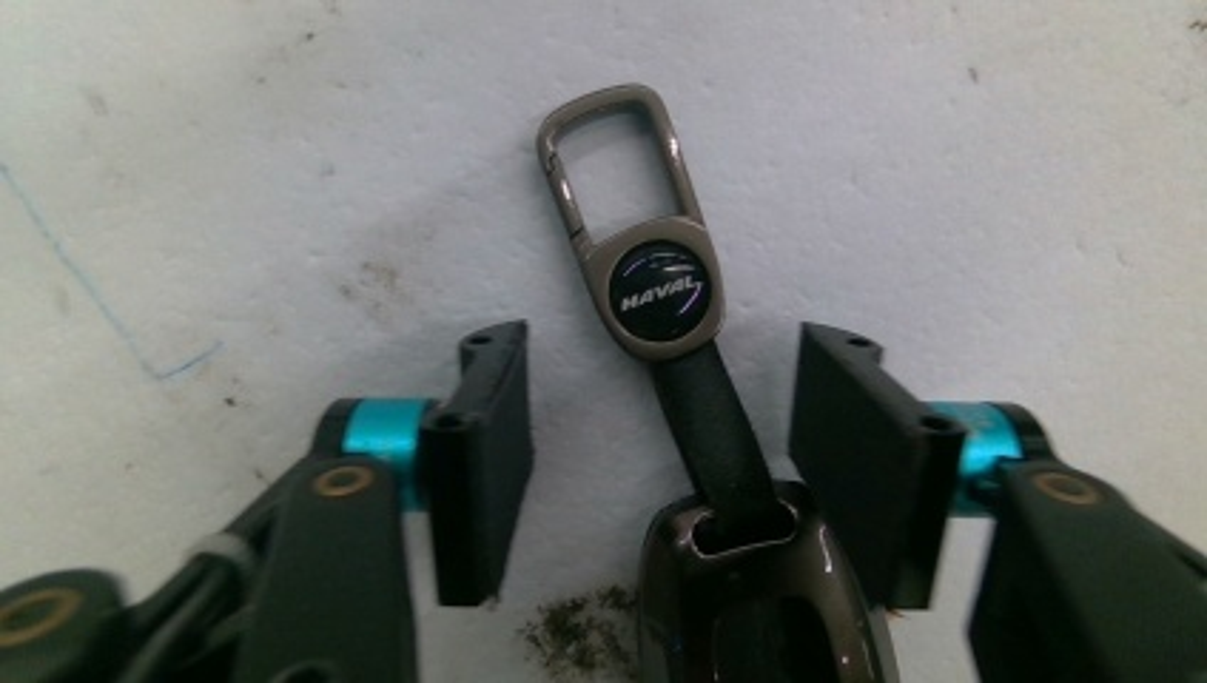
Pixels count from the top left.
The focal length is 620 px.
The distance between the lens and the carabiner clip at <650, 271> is 9.7 centimetres.
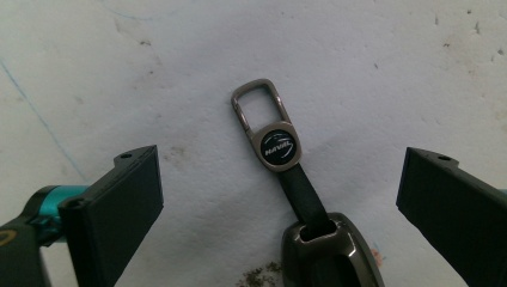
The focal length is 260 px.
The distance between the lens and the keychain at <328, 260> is 10.8 centimetres.
